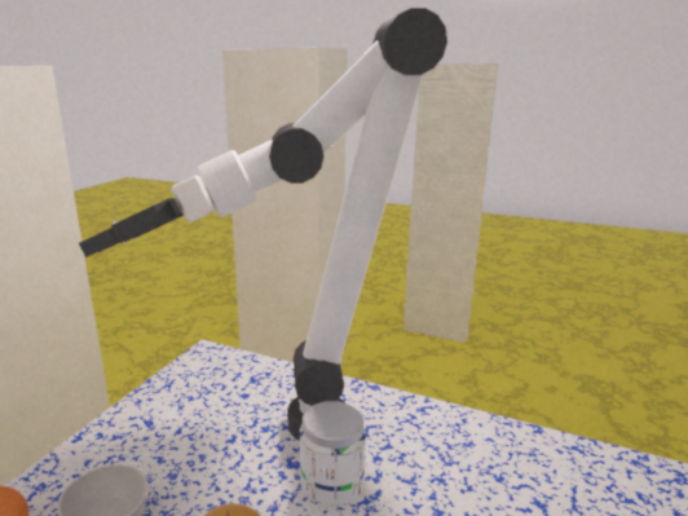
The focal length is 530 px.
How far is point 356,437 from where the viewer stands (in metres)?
0.604

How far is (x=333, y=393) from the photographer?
701mm

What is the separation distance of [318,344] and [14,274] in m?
0.621

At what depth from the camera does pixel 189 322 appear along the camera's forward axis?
9.044 ft

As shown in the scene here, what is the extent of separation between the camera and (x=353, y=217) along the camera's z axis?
635mm

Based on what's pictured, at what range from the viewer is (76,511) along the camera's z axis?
0.583 meters

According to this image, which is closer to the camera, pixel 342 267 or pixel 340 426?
pixel 340 426

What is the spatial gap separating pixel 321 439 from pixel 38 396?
2.357 feet

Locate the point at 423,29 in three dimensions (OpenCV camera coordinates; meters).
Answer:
(0.081, -0.237, 0.559)

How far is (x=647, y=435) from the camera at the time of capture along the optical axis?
79.82 inches

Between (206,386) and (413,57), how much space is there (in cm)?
58.7

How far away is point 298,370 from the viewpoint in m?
0.697

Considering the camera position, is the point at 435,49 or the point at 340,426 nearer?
the point at 435,49

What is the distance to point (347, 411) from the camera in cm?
63.7

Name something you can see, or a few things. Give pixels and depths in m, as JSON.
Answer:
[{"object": "bowl", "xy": [102, 501], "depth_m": 0.607}, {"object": "jar", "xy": [333, 453], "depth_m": 0.595}]

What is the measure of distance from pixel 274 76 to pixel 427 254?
1.201 meters

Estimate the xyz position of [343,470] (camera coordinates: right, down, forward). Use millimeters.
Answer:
(-2, 243, 604)
